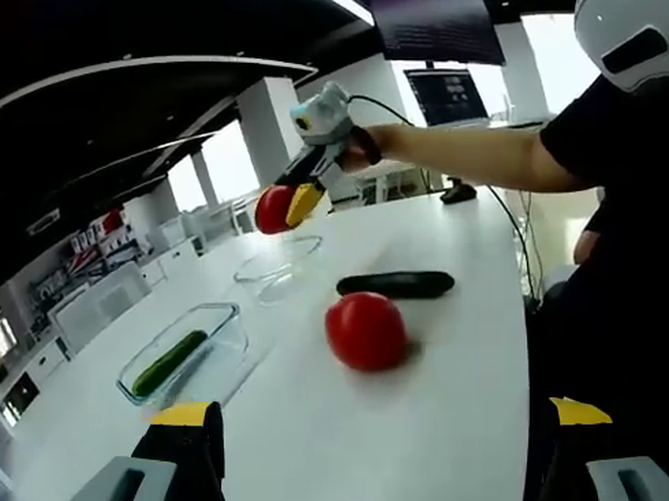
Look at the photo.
distant one of the dark green cucumber located at <396, 284>, the white worktop located at <384, 466>:
The dark green cucumber
the red tomato located at <273, 209>–the dark green cucumber located at <396, 284> distance:
182 mm
camera distance the red tomato located at <273, 209> minus the spot at pixel <408, 371>:
133 mm
camera depth of the spot at pixel <157, 243>:
2380 mm
farther target (the spot at pixel <228, 157>, the spot at pixel <443, 93>):
The spot at pixel <228, 157>
the spot at pixel <228, 157> to the white worktop located at <384, 466> straight line:
6116 mm
the spot at pixel <389, 247> camera distance:
521 mm
